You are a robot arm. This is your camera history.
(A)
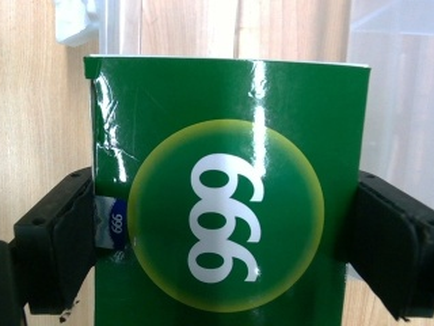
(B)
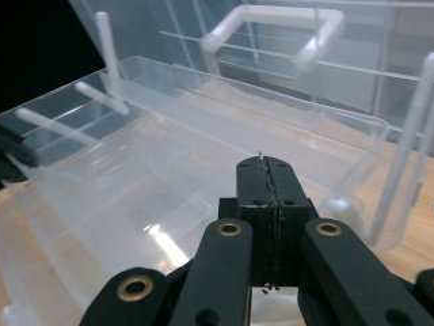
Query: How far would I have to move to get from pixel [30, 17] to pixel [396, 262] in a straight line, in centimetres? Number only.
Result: 71.0
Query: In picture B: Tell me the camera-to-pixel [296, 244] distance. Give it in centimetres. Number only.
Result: 8.1
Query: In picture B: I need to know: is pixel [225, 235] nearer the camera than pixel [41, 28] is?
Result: Yep
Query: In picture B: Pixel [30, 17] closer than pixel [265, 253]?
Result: Nope
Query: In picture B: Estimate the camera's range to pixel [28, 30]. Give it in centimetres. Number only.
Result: 58.0
